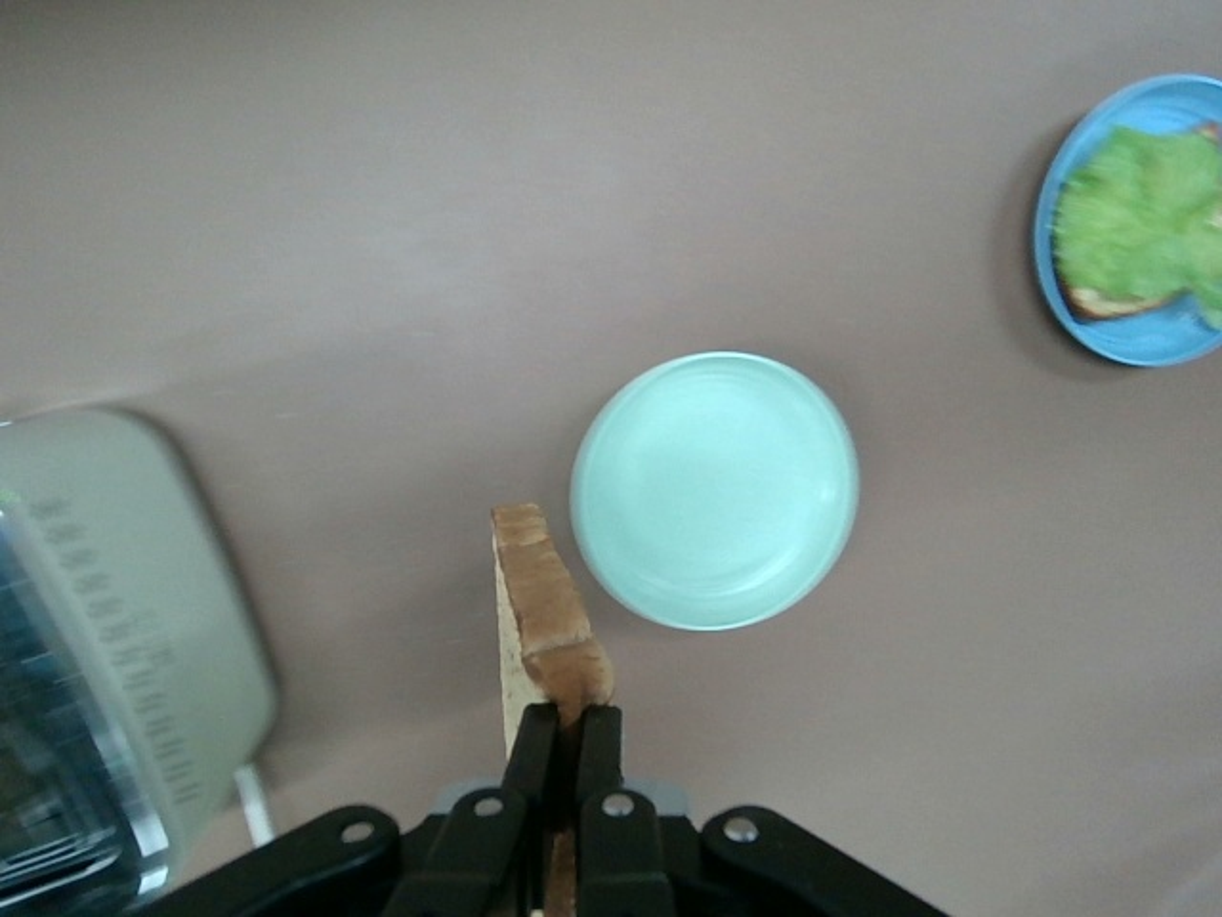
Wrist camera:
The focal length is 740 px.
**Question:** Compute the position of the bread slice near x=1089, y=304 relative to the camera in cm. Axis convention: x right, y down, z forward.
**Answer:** (34.2, -11.8, 53.2)

